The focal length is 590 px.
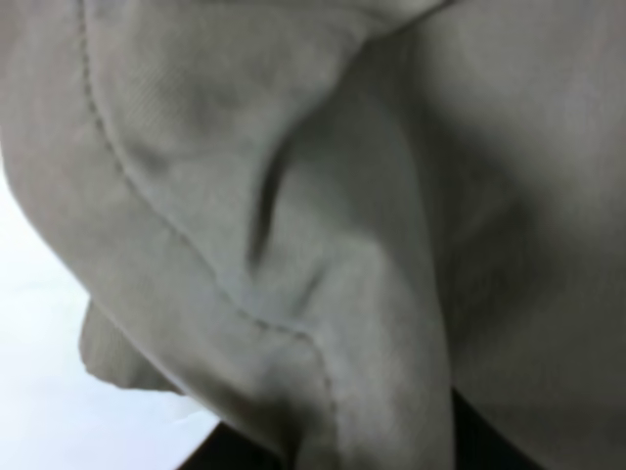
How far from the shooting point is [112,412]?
0.687 ft

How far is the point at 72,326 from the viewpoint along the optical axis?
20.3 centimetres

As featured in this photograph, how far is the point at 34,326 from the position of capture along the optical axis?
0.206 m

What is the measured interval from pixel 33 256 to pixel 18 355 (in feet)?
0.125

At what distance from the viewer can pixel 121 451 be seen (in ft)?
0.701

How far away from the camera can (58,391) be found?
21.1cm

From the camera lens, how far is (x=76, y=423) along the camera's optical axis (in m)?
0.213

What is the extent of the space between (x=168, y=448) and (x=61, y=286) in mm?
67

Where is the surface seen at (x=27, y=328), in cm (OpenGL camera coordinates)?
(-9.8, -3.3, -20.6)

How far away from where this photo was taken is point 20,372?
0.210m

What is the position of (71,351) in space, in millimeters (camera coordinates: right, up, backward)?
(-82, -41, -206)

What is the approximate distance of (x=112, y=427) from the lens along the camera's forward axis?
212mm

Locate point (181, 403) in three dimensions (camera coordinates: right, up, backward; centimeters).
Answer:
(-4.5, -5.9, -20.5)

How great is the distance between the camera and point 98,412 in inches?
8.31
